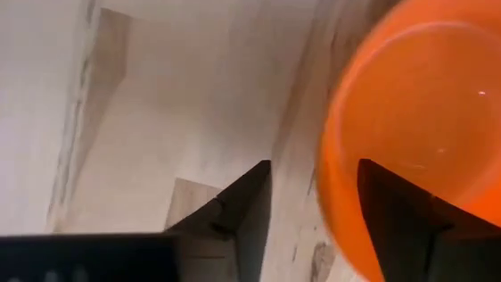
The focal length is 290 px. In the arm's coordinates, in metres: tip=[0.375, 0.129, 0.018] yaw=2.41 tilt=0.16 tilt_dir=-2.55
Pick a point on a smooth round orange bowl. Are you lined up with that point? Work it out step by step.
Smooth round orange bowl: at (450, 103)
Spot straight below the gripper: (309, 148)
Offset right in the image ≈ 0.061 m
Offset up in the image ≈ 0.024 m
Image right, in the arm's axes = (cos(yaw), sin(yaw)) = (cos(2.41), sin(2.41)) = (-0.744, 0.668)
Image up, in the arm's axes = (-sin(yaw), cos(yaw)) = (-0.668, -0.744)
Move = offset right × image right + offset up × image up = 0.061 × (-0.744, 0.668) + 0.024 × (-0.668, -0.744) = (-0.061, 0.023) m
Target = tip + move = (0.375, 0.129) + (-0.061, 0.023) = (0.314, 0.152) m
Distance to move = √((-0.061)² + 0.023²) = 0.065 m
Lined up (within 0.02 m)? 0.065 ≥ 0.02, so no
